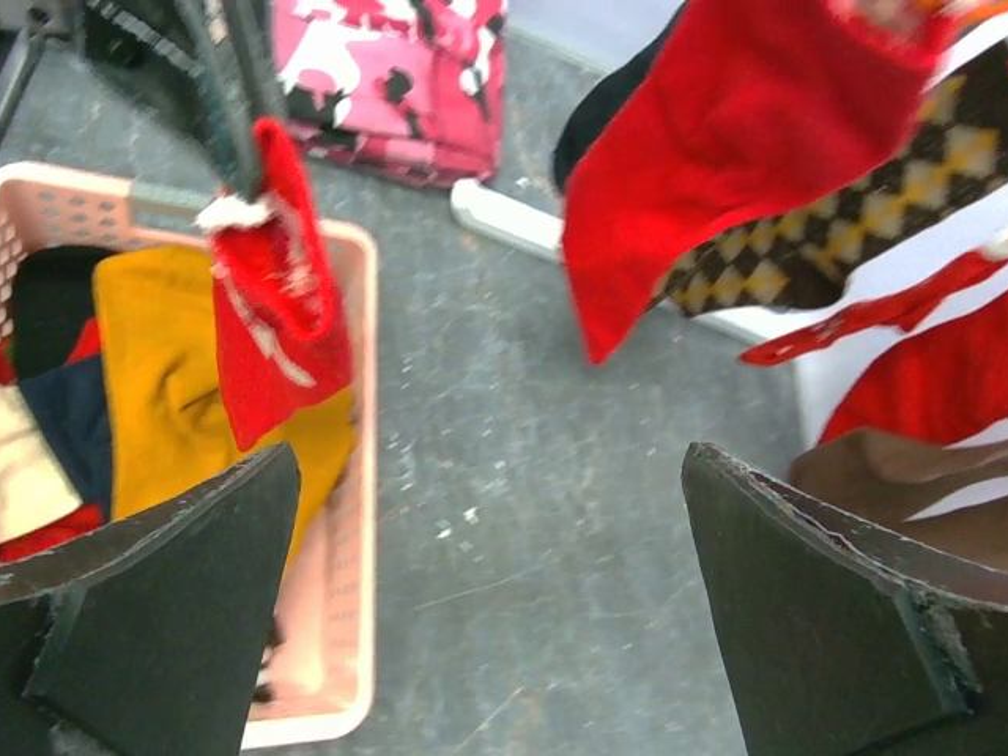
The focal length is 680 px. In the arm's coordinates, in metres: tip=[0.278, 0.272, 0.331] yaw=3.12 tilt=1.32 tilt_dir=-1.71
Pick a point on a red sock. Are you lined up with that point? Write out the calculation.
Red sock: at (772, 109)
Where the gripper would land if lowered straight down: (264, 595)
Offset right in the picture ≈ 0.085 m
Offset up in the picture ≈ 0.116 m
Picture right, in the arm's axes = (cos(yaw), sin(yaw)) = (cos(3.12), sin(3.12)) = (-1.000, 0.022)
Picture up, in the arm's axes = (-sin(yaw), cos(yaw)) = (-0.022, -1.000)
Move = offset right × picture right + offset up × picture up = 0.085 × (-1.000, 0.022) + 0.116 × (-0.022, -1.000) = (-0.088, -0.114) m
Goal = tip + move = (0.278, 0.272) + (-0.088, -0.114) = (0.190, 0.158) m
Distance to move = √((-0.088)² + (-0.114)²) = 0.144 m
Lined up (within 0.02 m)? 0.144 ≥ 0.02, so no
